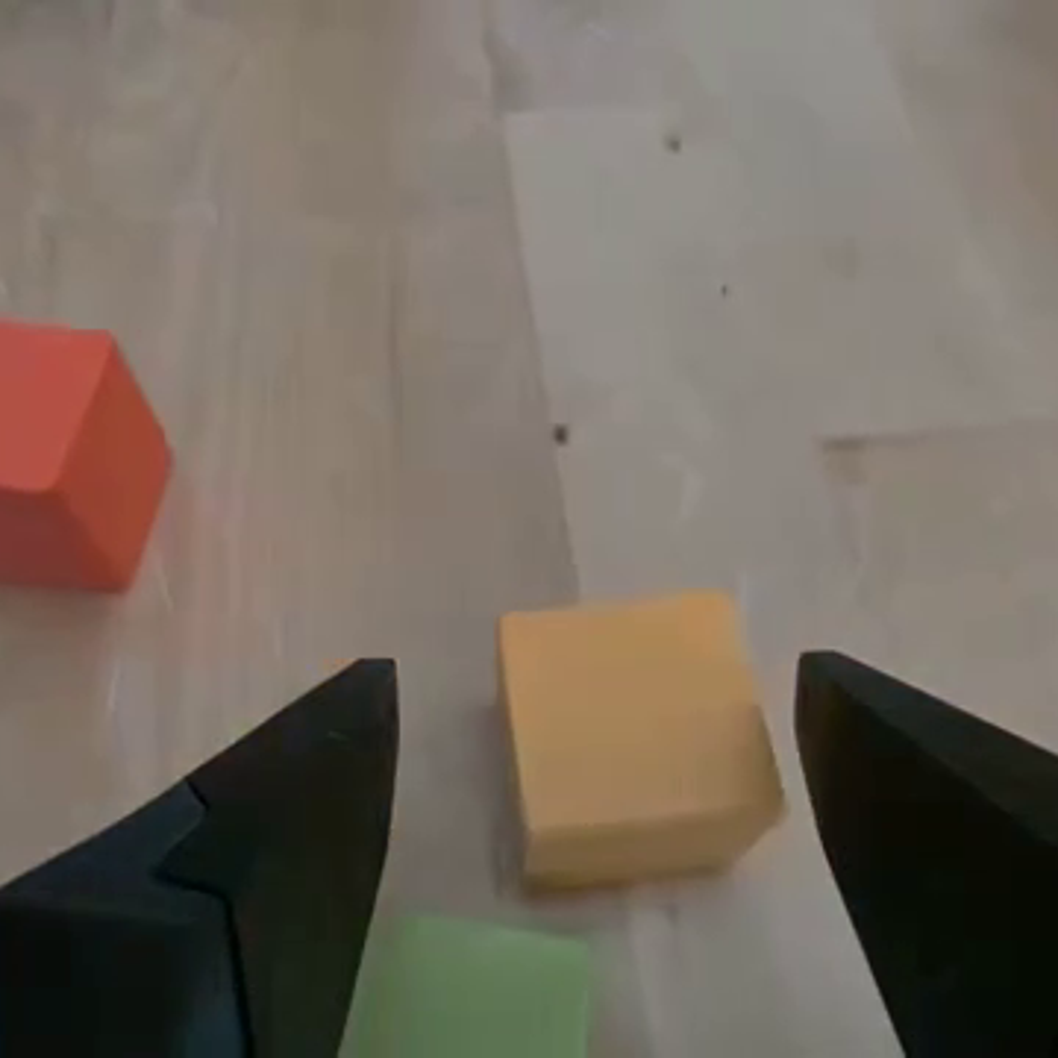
Question: Tell me the move, in the camera's own directions (left/right, up/down, forward/back), that brings the small cube at [633, 706] to where the orange-red block at [19, 456] is. Measure in mm. Positive means right and up and forward. Format: JSON
Answer: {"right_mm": -83, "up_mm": 31, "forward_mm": 17}

Question: Does the small cube at [633, 706] stay within the width that fits between gripper fingers opened to 10 mm? Format: JSON
Answer: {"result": false}

